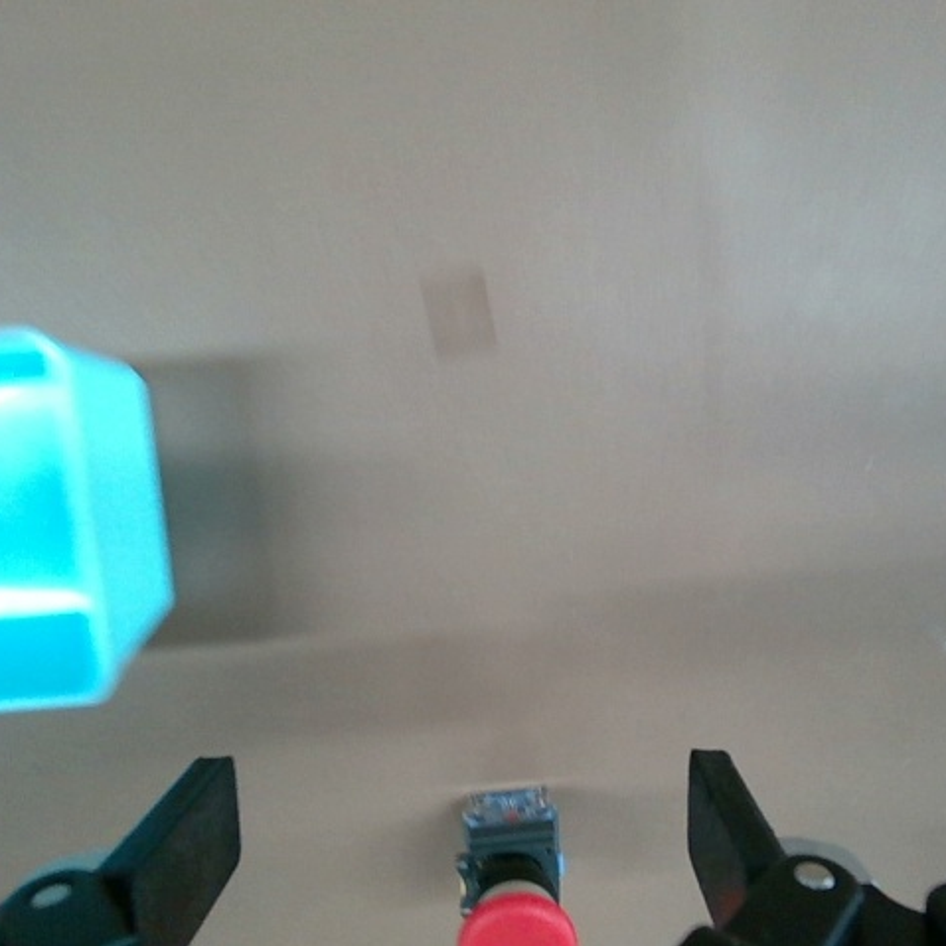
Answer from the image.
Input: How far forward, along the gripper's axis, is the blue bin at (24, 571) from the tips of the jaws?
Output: 126 millimetres
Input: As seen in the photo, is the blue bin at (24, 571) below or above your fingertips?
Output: above
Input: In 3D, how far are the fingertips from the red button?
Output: 120 millimetres
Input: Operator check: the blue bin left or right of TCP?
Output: left
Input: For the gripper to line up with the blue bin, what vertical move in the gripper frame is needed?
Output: 17 millimetres up
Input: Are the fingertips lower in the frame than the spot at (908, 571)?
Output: yes
